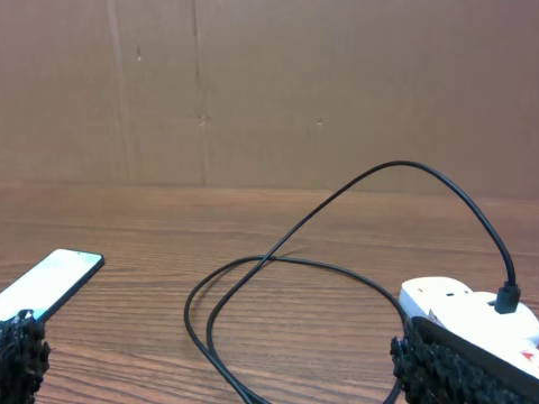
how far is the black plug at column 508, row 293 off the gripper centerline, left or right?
Right: 0.202 m.
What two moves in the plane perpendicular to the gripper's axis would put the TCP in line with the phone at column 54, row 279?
Left: 0.198 m, then down: 0.183 m.
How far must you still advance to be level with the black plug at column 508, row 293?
Around 0.139 m.
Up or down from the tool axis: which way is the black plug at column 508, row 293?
Down.
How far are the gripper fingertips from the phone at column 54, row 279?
Around 0.379 m.
